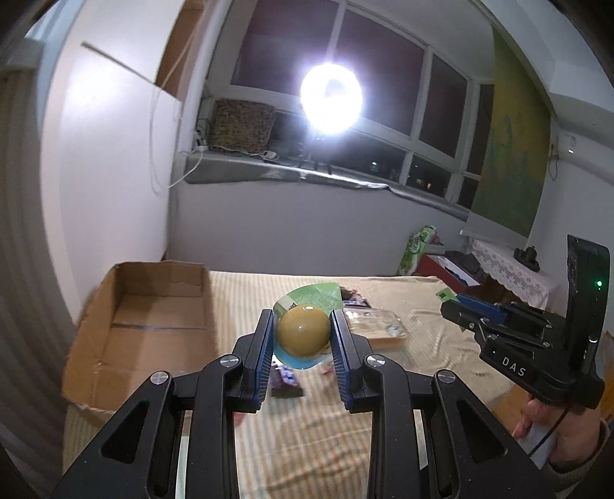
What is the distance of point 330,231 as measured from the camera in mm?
955

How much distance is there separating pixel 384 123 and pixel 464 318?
5.999 feet

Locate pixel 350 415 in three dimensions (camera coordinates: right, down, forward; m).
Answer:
(0.057, 0.188, 0.227)

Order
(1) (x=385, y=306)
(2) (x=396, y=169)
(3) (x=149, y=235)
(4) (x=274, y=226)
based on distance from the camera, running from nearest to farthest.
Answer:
(1) (x=385, y=306)
(3) (x=149, y=235)
(4) (x=274, y=226)
(2) (x=396, y=169)

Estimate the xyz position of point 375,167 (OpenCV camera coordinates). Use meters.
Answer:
(0.562, -0.687, 1.684)

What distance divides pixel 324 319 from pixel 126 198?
459 mm

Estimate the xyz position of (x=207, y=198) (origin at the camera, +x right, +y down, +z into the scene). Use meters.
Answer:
(-0.333, -0.199, 0.759)

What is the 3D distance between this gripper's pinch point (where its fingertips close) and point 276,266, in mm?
836

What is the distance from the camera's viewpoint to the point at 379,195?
94.3 centimetres

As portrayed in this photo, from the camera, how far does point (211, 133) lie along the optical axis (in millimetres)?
1202

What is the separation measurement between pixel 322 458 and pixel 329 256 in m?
0.869

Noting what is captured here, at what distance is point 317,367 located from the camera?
0.952 feet

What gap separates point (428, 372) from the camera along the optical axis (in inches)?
11.91

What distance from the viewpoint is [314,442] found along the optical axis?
0.190m

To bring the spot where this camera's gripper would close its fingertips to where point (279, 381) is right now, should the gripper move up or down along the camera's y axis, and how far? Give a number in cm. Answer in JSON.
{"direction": "down", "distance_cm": 10.7}

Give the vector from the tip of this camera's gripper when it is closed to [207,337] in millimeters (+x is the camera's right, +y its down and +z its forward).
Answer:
(-129, 77, 160)

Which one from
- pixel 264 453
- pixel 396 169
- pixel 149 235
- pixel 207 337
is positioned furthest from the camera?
pixel 396 169

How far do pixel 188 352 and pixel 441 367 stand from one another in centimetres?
38.5

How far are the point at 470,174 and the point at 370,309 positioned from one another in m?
2.284

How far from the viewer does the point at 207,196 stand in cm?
75.7

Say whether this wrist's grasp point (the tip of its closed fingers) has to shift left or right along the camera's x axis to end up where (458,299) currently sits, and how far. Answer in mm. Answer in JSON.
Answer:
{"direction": "right", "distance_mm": 144}

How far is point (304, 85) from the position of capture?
73.1 cm

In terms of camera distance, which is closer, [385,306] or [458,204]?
[385,306]

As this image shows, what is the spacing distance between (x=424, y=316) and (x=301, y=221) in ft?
1.920

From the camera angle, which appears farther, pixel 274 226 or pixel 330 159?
pixel 330 159

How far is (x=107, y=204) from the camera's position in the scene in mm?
279

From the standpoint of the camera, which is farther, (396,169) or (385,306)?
(396,169)
